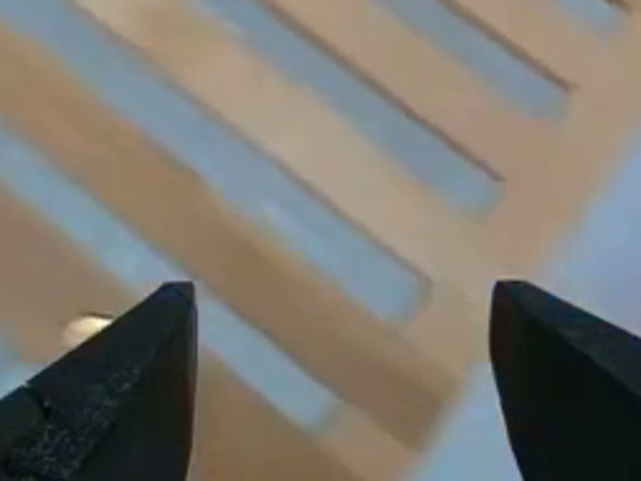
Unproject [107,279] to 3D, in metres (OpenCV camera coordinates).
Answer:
(-0.039, 0.007, 0.147)

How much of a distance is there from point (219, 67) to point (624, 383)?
0.353ft

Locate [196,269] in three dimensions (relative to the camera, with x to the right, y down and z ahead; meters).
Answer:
(-0.023, 0.005, 0.153)

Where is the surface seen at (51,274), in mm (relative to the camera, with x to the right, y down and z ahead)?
(-48, 6, 146)

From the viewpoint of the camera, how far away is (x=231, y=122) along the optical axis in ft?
0.523

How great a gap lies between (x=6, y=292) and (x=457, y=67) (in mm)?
102

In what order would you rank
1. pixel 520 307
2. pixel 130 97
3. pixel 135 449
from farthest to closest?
pixel 130 97 > pixel 520 307 > pixel 135 449

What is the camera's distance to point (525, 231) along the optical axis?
0.170m

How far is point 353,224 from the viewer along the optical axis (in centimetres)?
16.0

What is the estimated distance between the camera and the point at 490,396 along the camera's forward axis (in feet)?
1.140

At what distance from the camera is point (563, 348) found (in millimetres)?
88

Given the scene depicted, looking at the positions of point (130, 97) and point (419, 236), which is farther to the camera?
point (130, 97)

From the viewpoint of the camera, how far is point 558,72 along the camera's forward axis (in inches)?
7.06

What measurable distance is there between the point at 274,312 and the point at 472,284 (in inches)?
1.56

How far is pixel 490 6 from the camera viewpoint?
0.179 metres

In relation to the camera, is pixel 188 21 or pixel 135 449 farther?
pixel 188 21

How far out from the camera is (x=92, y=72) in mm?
352

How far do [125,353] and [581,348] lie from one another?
4.6 cm

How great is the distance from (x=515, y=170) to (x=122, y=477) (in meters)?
0.121

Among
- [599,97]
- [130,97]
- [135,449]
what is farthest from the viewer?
[130,97]

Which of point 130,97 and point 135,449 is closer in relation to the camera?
point 135,449

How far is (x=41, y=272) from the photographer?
0.145 m
